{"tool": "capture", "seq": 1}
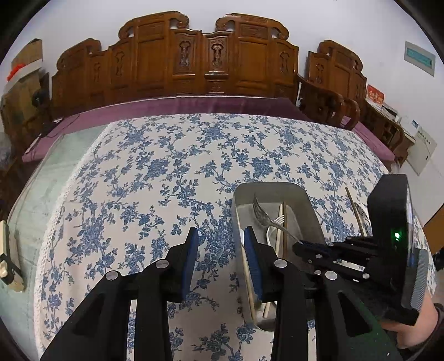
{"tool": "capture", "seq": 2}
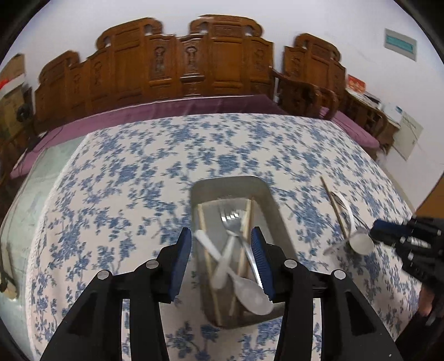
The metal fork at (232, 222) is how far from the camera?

Approximately 0.271m

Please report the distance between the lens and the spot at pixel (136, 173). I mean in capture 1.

Approximately 0.336m

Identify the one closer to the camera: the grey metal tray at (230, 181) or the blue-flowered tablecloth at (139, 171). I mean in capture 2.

The grey metal tray

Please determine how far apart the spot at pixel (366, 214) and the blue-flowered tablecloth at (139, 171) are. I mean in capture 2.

Approximately 0.536m

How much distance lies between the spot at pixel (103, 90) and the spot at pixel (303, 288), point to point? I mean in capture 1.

Approximately 1.482m

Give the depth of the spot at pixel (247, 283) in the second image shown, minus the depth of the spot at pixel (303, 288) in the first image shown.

0.135m

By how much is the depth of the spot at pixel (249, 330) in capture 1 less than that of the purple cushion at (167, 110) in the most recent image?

0.693m

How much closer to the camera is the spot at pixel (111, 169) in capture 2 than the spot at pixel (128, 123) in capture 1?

0.140m

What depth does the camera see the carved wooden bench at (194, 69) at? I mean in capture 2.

Approximately 0.939m

